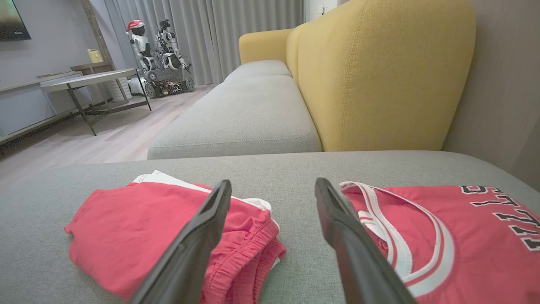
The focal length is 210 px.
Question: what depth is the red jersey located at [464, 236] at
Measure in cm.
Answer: 20.0 centimeters

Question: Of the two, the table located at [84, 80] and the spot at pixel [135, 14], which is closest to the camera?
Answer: the table located at [84, 80]

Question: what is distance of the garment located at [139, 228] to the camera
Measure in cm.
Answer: 24.4 centimeters

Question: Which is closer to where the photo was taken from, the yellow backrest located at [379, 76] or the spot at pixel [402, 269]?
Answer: the spot at pixel [402, 269]

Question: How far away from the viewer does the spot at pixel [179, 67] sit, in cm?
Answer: 309.5 centimeters

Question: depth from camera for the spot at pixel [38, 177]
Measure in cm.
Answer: 47.3 centimeters

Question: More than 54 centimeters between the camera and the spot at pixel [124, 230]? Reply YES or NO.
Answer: NO

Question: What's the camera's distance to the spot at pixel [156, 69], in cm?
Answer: 314.4 centimeters

